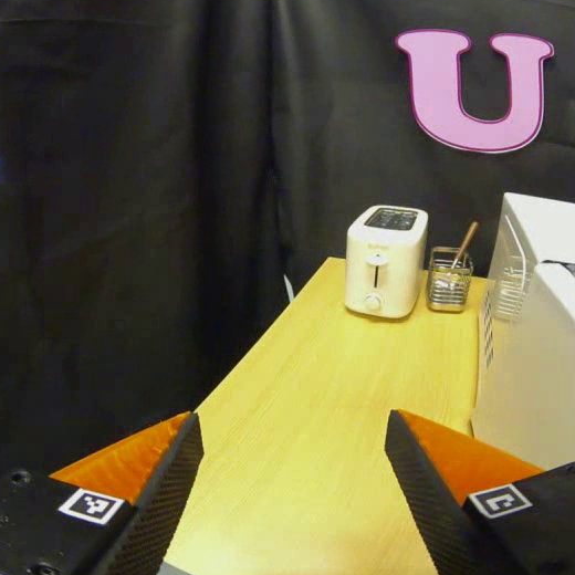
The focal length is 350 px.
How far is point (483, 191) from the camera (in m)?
0.657
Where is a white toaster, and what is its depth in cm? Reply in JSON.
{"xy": [387, 231], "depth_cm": 54.9}
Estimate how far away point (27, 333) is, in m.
0.332
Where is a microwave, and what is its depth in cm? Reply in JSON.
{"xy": [570, 298], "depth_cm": 20.4}
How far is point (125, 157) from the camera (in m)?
0.438
